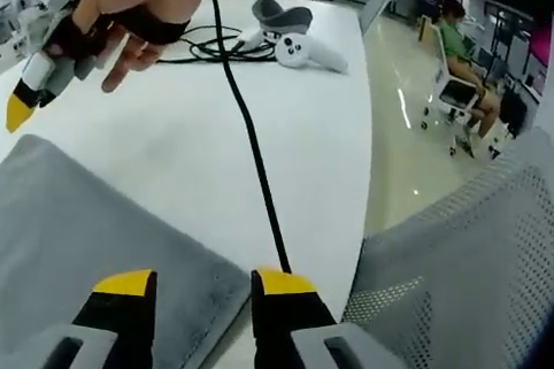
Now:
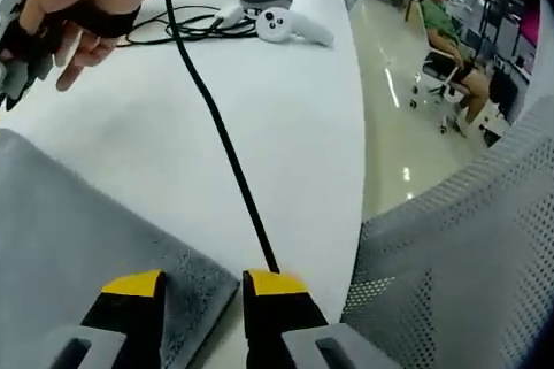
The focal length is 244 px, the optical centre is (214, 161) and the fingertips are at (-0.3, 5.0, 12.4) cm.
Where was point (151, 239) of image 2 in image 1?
[180, 243]
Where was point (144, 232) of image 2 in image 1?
[174, 237]
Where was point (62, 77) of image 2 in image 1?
[108, 79]
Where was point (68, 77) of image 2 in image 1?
[113, 79]
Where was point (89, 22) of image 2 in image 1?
[139, 27]
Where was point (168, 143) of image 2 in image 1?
[196, 157]
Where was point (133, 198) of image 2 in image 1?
[163, 208]
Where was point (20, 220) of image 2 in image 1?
[49, 222]
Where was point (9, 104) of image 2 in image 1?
[45, 101]
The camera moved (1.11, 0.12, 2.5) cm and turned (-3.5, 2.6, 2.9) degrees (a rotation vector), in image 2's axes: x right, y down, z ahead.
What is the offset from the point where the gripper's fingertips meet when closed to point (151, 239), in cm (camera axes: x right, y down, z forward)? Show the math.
Same point in image 1: (180, 243)
Lens distortion: too large to triangulate
Depth by eye ≈ 15.1 cm
Right of the camera ≈ -4.2 cm
Down from the camera ≈ 5.2 cm
Offset = (right, down, depth) − fingertips = (-4.2, 5.2, 15.1) − (-0.3, 5.0, 12.4) = (-3.9, 0.2, 2.7) cm
Between the fingers? no
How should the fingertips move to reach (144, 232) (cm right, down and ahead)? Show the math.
Same point in image 1: (174, 237)
Lens distortion: too large to triangulate
Depth by eye ≈ 15.5 cm
Right of the camera ≈ -4.8 cm
Down from the camera ≈ 4.8 cm
Offset = (right, down, depth) − fingertips = (-4.8, 4.8, 15.5) − (-0.3, 5.0, 12.4) = (-4.5, -0.2, 3.1) cm
Between the fingers? no
